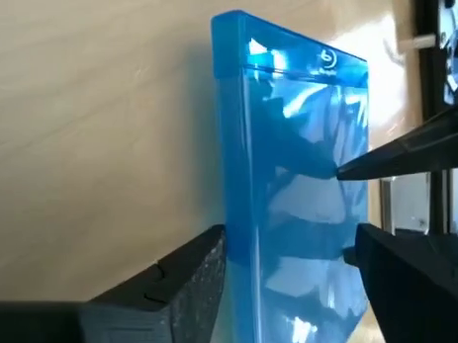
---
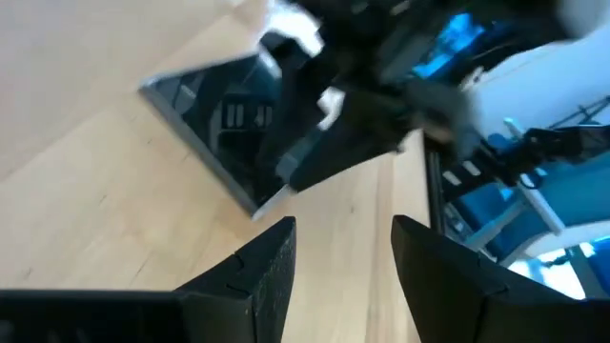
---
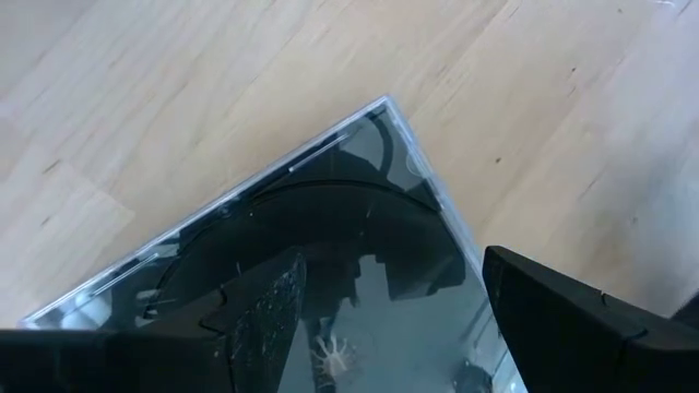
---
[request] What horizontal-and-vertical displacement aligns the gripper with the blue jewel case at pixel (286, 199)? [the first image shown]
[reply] 0.002 m to the right and 0.007 m up
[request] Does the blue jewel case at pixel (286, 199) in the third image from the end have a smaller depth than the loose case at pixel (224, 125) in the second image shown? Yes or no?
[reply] Yes
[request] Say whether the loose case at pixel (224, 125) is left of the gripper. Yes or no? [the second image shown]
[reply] Yes
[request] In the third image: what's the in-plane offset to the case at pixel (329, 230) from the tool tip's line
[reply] 0.018 m to the left and 0.005 m up
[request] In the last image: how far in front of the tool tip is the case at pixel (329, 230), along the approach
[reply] Approximately 0.012 m
